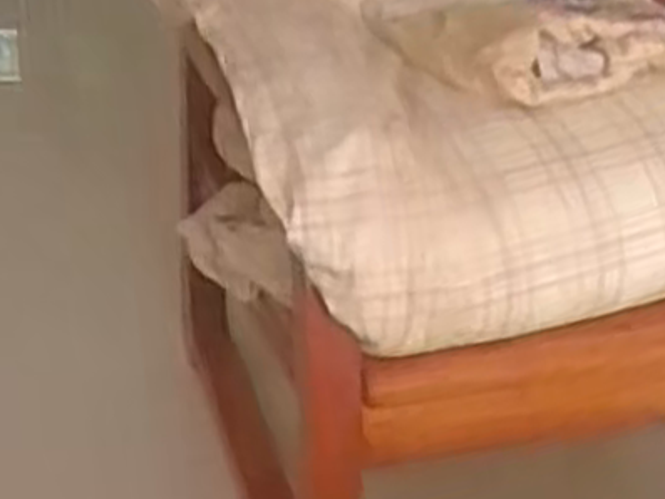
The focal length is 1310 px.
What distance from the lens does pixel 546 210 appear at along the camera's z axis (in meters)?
1.062

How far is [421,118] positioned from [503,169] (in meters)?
0.081

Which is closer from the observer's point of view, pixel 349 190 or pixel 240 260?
pixel 349 190

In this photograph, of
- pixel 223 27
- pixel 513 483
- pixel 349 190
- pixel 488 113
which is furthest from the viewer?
pixel 513 483

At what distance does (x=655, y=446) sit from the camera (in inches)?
53.14

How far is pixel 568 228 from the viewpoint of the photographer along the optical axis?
41.04 inches

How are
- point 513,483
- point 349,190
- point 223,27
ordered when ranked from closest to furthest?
1. point 349,190
2. point 223,27
3. point 513,483

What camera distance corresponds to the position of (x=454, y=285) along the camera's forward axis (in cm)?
100.8

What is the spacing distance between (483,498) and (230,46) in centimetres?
54.0

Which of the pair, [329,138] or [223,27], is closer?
[329,138]

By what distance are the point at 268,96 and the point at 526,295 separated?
26.2 cm

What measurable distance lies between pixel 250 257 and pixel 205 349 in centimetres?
45.7

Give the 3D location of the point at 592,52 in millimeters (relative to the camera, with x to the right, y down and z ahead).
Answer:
(222, -169, 1119)

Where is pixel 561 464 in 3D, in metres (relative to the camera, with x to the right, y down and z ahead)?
(0.239, 0.223, 1.364)

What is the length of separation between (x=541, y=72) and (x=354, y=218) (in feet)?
0.758

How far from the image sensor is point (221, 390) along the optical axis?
5.456 ft

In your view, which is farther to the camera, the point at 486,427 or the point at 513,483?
the point at 513,483

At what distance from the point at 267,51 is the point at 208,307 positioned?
39.3 cm

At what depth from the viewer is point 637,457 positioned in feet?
4.438

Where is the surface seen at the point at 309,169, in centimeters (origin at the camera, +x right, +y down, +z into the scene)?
(-1.8, -6.1, 100.2)

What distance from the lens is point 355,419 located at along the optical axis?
1076mm

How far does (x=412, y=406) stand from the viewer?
1.077 metres

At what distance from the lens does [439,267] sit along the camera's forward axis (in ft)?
3.267
